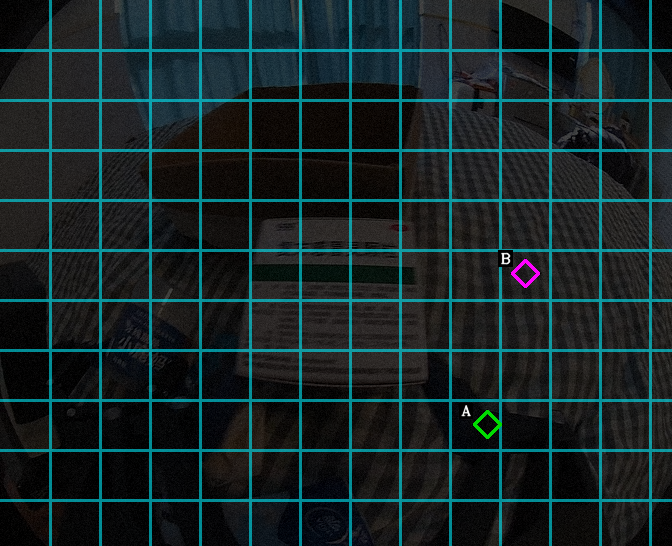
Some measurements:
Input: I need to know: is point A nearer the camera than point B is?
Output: yes
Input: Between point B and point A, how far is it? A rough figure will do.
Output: 188 mm
